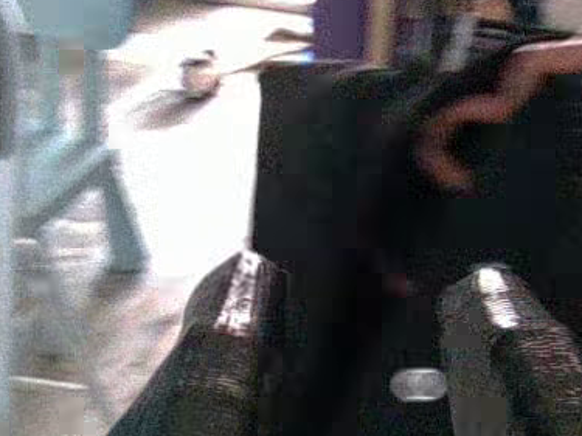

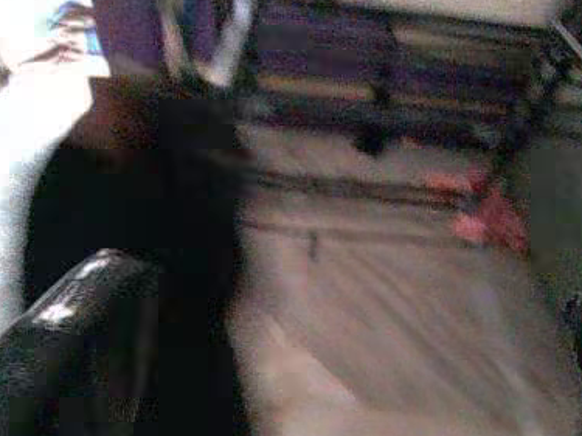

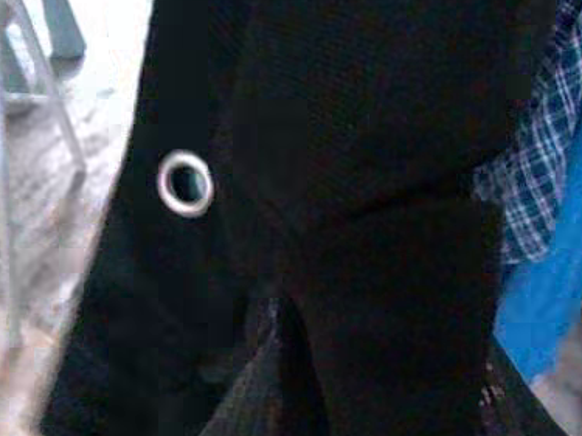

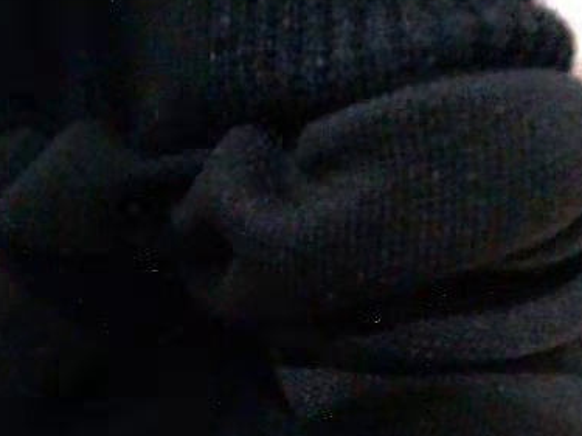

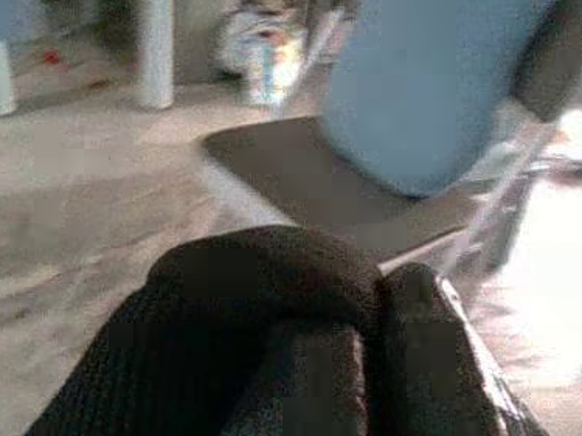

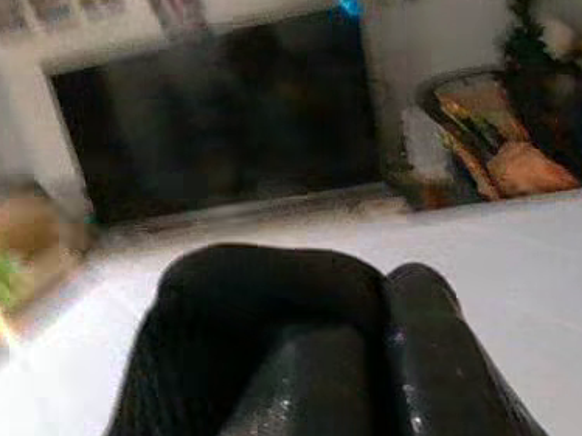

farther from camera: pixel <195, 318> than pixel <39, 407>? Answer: Nope.
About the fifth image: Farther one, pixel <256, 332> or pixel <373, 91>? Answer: pixel <373, 91>
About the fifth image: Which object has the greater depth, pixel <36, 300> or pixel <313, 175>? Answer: pixel <36, 300>
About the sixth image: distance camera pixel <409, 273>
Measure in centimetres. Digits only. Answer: 10
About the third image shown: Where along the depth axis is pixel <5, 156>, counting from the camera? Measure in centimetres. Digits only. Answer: 89
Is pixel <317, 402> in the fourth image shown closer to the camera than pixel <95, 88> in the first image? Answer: Yep.
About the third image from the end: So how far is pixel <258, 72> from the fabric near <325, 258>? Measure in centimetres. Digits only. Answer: 2
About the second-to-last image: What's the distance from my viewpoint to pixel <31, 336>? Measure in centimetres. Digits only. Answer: 110
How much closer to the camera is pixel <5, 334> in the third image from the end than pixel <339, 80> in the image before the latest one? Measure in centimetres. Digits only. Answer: 89
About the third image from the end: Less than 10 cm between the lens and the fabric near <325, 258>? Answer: Yep.
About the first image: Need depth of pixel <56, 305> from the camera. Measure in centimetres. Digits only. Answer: 67
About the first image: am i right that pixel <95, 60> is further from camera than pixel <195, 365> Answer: Yep.
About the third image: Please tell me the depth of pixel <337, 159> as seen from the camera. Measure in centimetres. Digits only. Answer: 6
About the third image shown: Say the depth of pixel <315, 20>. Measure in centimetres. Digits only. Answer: 6
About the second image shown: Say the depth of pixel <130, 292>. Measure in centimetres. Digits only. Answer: 9
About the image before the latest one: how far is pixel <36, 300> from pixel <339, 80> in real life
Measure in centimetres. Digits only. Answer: 68
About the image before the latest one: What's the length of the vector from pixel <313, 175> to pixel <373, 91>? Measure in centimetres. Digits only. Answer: 15
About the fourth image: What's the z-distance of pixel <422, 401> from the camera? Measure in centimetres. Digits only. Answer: 6
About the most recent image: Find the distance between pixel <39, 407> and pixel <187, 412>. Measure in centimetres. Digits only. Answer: 50
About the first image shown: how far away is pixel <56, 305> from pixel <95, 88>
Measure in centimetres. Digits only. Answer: 55
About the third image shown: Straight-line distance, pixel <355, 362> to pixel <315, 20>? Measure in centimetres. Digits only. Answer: 3
